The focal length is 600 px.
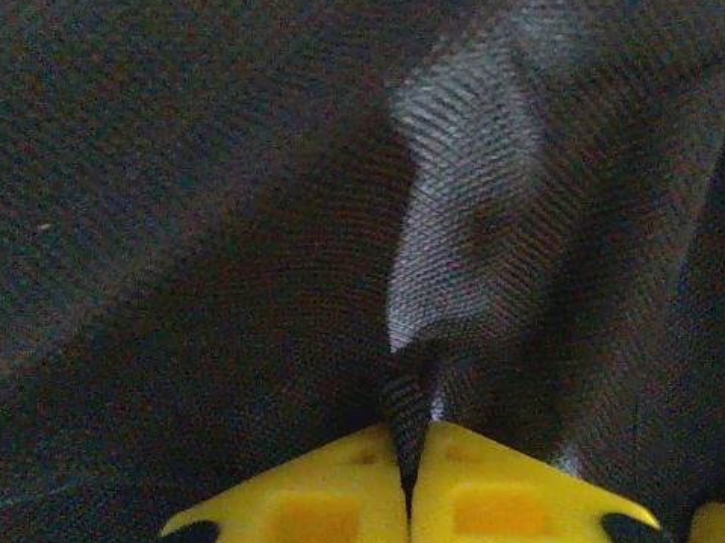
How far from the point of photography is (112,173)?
69 mm

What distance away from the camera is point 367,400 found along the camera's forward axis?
0.329 ft

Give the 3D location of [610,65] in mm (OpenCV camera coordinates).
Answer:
(34, -28, 77)

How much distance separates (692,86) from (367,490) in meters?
0.070

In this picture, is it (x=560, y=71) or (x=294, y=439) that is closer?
(x=560, y=71)

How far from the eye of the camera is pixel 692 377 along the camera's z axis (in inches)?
4.52

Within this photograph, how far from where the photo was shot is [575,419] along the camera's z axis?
10.4 centimetres

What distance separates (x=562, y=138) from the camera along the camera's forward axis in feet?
0.270

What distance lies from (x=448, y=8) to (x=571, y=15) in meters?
0.016

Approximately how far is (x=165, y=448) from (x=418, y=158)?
2.25 inches

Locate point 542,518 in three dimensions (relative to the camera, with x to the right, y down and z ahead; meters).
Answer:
(0.021, 0.029, 0.069)

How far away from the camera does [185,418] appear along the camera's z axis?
9.2 cm

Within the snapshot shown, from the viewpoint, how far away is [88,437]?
3.41 inches

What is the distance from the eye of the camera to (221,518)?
0.068 metres

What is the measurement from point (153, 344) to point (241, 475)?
3.0 centimetres

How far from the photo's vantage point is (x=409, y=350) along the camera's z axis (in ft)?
0.319

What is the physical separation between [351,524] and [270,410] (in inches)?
1.10

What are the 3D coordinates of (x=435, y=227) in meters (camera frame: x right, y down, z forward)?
(0.011, -0.007, 0.088)

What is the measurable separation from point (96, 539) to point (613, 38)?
0.104 metres
